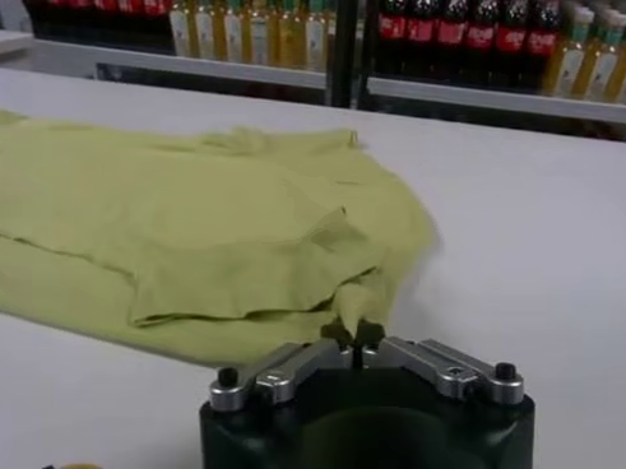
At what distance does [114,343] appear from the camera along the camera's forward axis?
255 millimetres

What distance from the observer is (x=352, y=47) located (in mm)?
956

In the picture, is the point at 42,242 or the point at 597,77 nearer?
the point at 42,242

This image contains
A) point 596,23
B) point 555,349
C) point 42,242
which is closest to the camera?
point 555,349

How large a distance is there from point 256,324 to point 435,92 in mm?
926

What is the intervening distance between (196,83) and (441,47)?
775mm

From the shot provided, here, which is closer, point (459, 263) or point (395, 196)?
point (459, 263)

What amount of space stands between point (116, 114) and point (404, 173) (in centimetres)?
38.1

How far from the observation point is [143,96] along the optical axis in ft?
2.06

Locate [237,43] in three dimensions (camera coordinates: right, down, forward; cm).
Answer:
(-19.3, -49.2, 110.9)

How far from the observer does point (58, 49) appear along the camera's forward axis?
1198 mm

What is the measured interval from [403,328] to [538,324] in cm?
9.4

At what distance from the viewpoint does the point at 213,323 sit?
27.4 centimetres

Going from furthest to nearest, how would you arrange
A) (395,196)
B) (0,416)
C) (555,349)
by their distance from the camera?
(395,196) > (555,349) > (0,416)

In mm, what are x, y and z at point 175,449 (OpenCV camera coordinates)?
(-65, 102, 202)

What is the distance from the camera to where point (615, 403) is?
0.737ft

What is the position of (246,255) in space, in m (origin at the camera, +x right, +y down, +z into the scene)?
(-0.047, 0.015, 0.305)

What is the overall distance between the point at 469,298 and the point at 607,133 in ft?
3.82

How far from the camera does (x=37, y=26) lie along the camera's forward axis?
3.976 ft

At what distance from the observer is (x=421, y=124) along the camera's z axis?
580mm

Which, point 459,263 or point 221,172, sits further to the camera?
point 221,172

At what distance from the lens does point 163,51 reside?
1.16 metres

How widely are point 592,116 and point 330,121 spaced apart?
78.6cm
